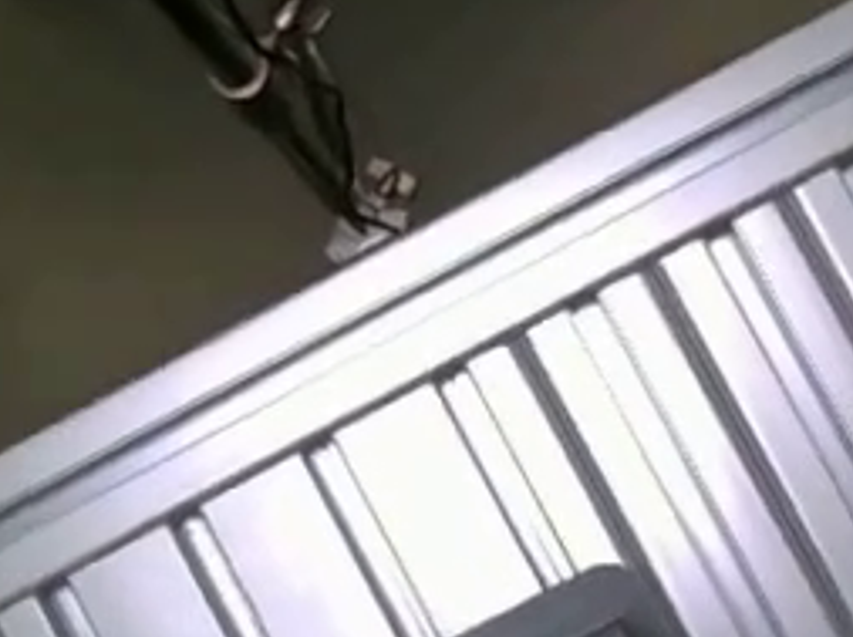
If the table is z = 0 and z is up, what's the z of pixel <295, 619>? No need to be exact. Its height is 0.00 meters.
